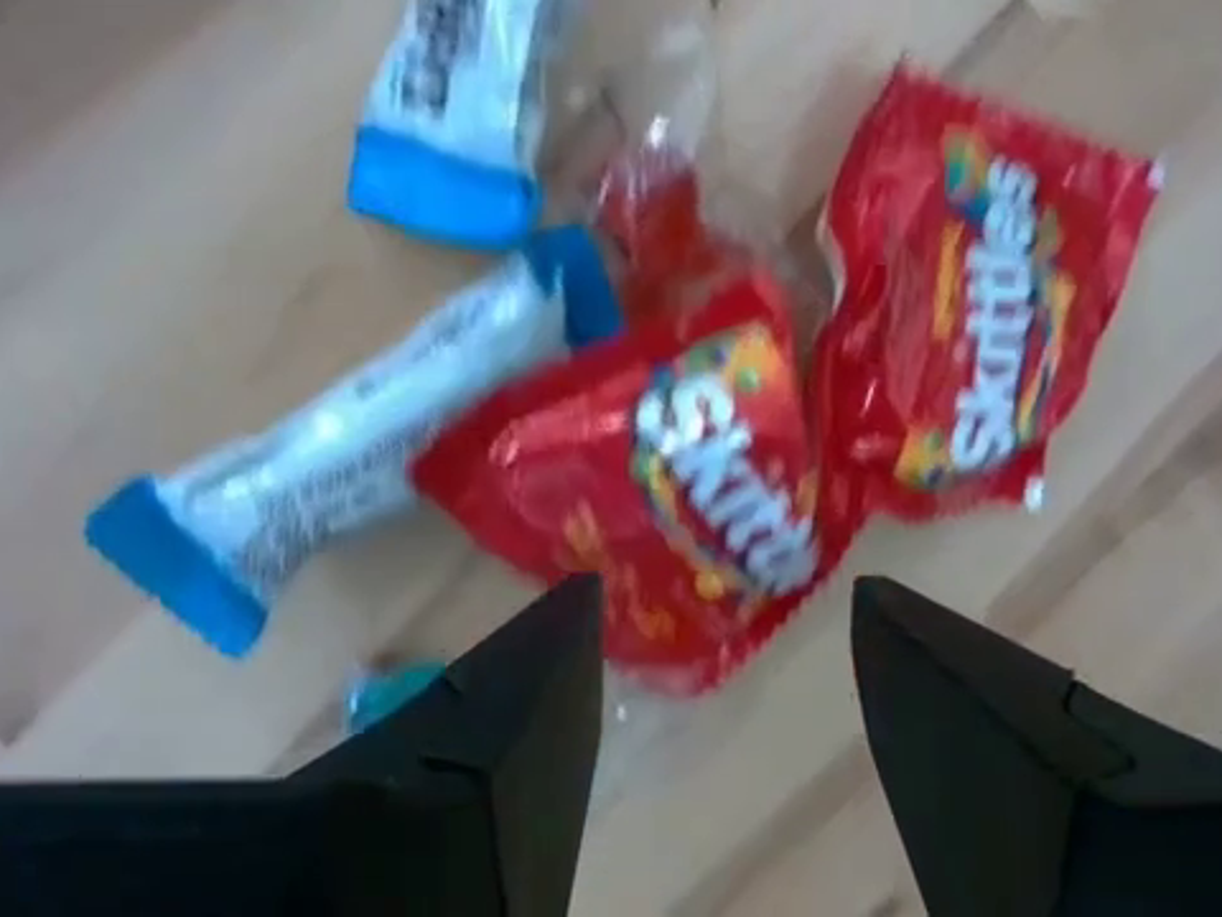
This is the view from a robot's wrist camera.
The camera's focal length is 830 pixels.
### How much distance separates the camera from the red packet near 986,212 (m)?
roughly 0.147 m

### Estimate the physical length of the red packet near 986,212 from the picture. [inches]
roughly 3.0 in

